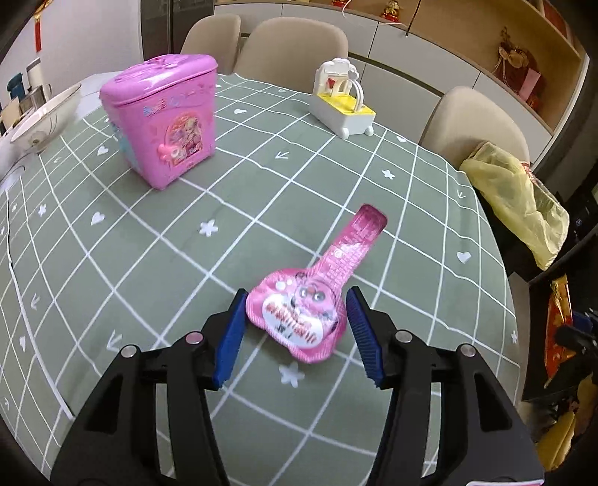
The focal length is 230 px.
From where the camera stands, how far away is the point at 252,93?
27.7cm

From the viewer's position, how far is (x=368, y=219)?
0.130 meters

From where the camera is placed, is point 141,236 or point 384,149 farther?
point 384,149

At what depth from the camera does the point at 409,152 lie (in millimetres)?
251

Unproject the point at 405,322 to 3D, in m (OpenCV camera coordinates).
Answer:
(0.071, 0.055, 0.131)

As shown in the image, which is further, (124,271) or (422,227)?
(422,227)

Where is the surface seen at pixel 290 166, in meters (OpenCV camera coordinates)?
(-0.005, -0.063, 0.195)

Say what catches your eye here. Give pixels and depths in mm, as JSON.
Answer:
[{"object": "pink wrapper", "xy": [314, 299], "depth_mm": 112}, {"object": "pink toy box", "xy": [168, 120], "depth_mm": 120}, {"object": "green checked tablecloth", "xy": [150, 239], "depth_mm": 135}]

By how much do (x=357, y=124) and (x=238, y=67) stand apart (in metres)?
0.746

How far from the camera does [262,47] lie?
24.06 inches

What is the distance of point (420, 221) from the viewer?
18.4 cm

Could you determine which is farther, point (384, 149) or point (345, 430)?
point (384, 149)

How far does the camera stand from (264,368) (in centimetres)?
10.7

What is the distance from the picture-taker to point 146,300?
0.372ft

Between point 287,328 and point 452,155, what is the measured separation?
0.374 meters

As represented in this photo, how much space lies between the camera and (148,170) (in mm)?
139

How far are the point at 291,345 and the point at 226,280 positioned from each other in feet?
0.182

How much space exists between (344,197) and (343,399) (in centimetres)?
14.7
